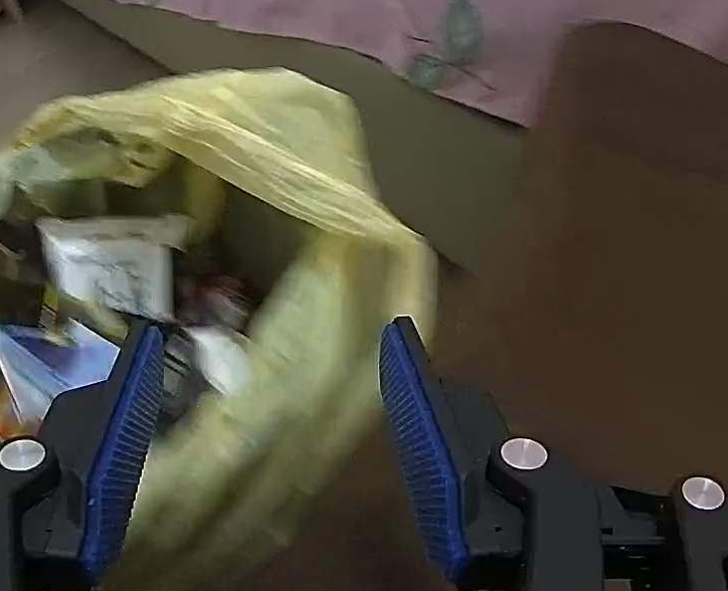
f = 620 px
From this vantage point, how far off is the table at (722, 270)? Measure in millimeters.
208 mm
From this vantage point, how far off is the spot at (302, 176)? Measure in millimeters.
229 mm
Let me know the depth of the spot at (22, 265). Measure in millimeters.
302 mm
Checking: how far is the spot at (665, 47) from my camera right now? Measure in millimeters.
283 mm
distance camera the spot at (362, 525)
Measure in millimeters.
166 mm
